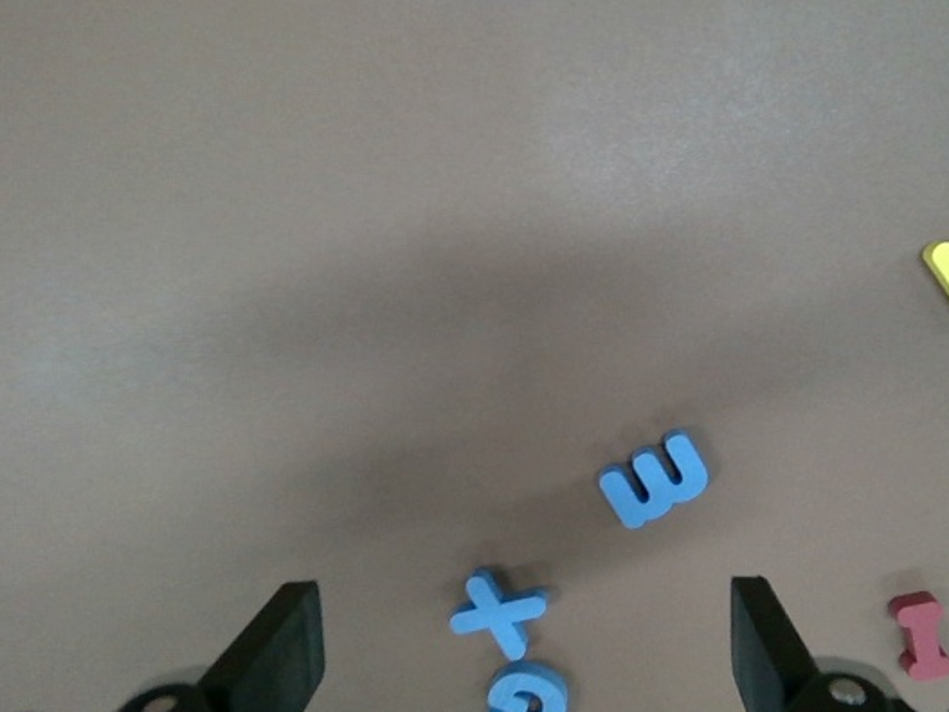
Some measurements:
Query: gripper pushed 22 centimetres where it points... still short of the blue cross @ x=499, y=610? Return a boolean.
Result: False
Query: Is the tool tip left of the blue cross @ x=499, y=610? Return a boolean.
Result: False
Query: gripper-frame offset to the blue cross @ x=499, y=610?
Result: Left by 1.6 centimetres, then down by 5.5 centimetres, then forward by 9.3 centimetres
